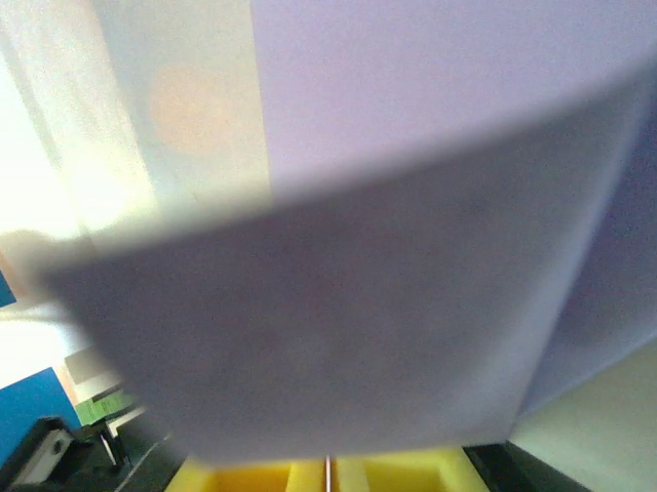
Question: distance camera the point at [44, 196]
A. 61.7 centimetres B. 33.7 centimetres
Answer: A. 61.7 centimetres

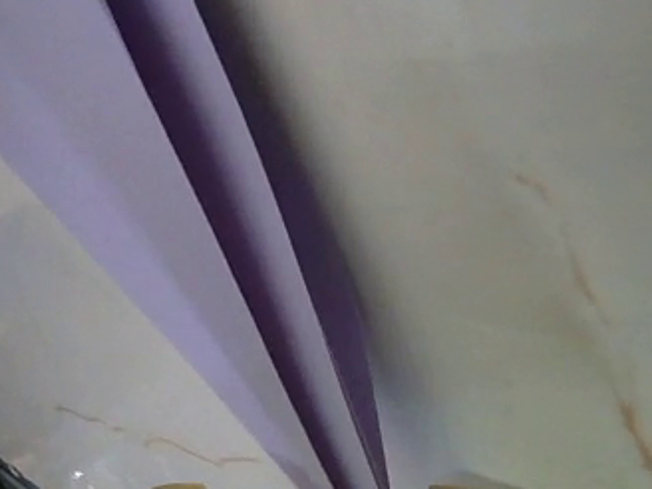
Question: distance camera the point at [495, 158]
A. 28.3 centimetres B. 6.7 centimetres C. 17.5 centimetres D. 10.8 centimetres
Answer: B. 6.7 centimetres

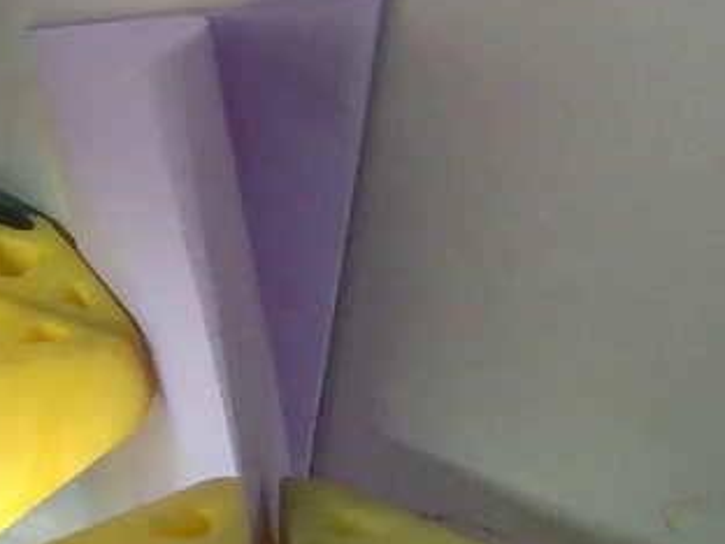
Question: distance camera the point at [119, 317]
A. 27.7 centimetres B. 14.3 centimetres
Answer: B. 14.3 centimetres

